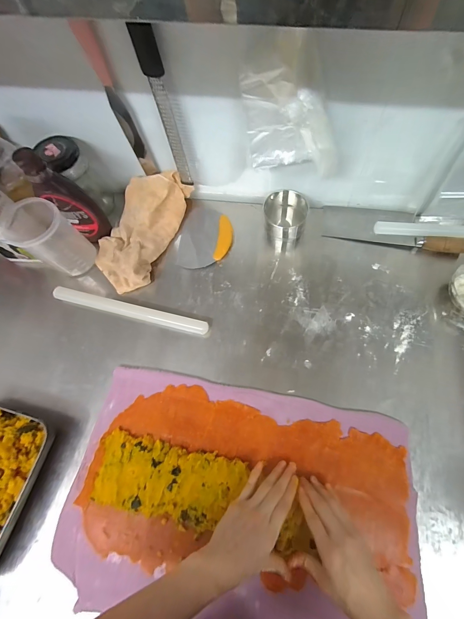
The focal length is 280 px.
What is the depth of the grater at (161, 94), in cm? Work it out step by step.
Edges: (138, 22), (192, 184)
Real size: about 29.1 cm
Apparent size = sqrt((192 - 138)^2 + (184 - 22)^2) = 171 px
Distance = focal length * real size / apparent size = 280 * 29.1 / 171 = 47.6 cm
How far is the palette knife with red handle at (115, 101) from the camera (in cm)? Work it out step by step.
Edges: (78, 19), (155, 173)
Real size: about 30.9 cm
Apparent size = sqrt((155 - 78)^2 + (173 - 19)^2) = 172 px
Distance = focal length * real size / apparent size = 280 * 30.9 / 172 = 50.3 cm
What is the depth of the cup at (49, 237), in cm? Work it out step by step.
Edges: (9, 210), (95, 261)
Real size: about 19.7 cm
Apparent size = sqrt((95 - 9)^2 + (261 - 210)^2) = 100 px
Distance = focal length * real size / apparent size = 280 * 19.7 / 100 = 55.2 cm
